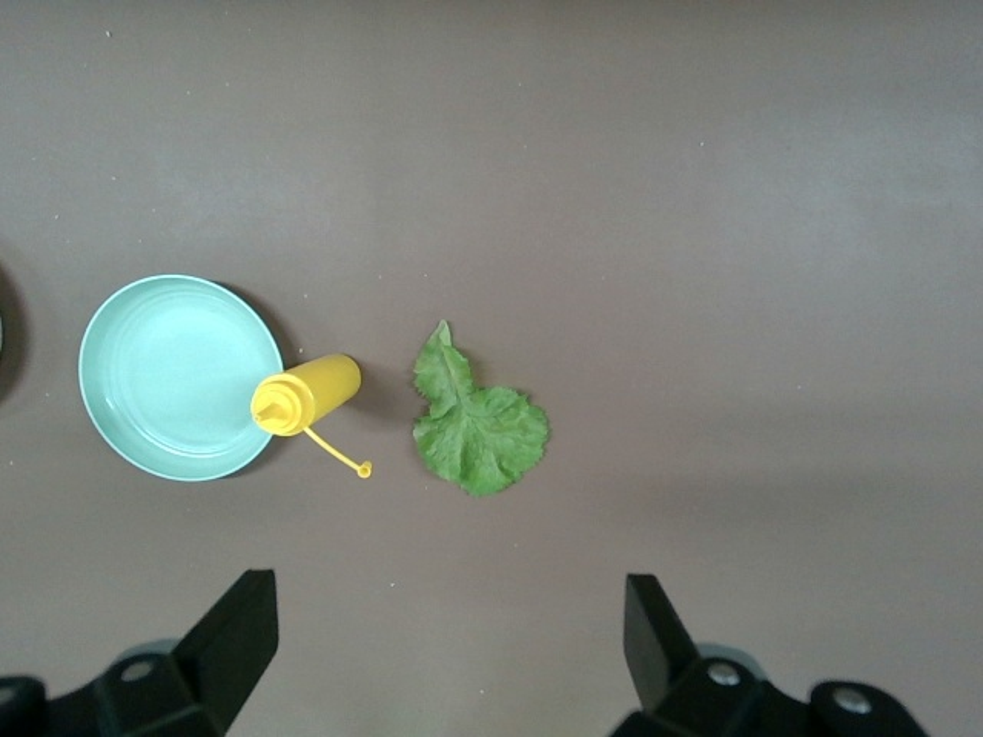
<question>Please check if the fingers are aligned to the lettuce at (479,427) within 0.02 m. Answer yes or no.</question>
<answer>No</answer>
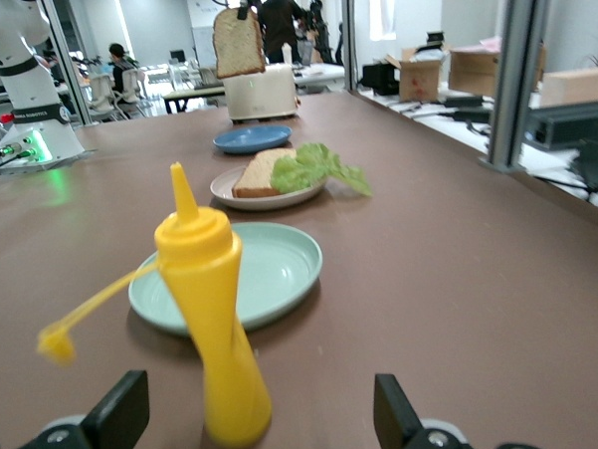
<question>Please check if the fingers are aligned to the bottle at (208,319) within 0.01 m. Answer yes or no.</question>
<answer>No</answer>
